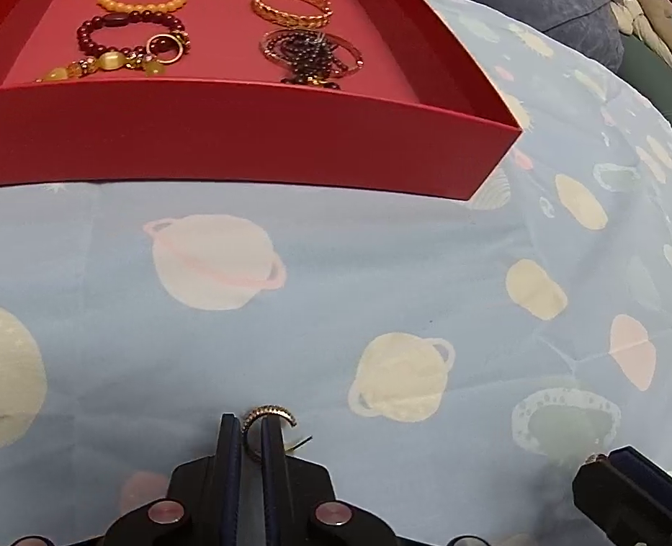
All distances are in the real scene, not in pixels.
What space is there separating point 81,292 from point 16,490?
6.8cm

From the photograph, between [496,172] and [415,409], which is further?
[496,172]

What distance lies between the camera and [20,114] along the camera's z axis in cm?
11.4

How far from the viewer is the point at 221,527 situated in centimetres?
7.0

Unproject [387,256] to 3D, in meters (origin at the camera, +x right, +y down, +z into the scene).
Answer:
(0.021, -0.007, 0.175)

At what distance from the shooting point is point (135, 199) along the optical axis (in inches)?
6.04

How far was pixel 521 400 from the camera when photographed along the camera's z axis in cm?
16.2

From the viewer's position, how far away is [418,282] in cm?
17.4

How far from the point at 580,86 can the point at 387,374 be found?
16.65 inches

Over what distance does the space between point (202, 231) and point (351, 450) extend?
3.60 inches

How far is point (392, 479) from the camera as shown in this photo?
0.130 meters

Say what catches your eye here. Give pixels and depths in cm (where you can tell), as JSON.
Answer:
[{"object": "gold chain bangle", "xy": [294, 6]}, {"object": "small gold hoop earring", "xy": [267, 410]}, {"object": "dark red bead bracelet", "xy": [127, 32]}, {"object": "red tray", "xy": [221, 146], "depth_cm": 15.3}, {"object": "dark purple bead strand", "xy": [310, 52]}]

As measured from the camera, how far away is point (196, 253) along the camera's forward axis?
14.9 cm

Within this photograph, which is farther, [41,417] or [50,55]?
[50,55]

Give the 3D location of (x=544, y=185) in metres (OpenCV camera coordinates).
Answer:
(0.128, -0.054, 0.247)

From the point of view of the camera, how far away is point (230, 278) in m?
0.148

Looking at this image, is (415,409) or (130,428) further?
(415,409)

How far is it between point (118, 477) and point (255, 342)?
60mm
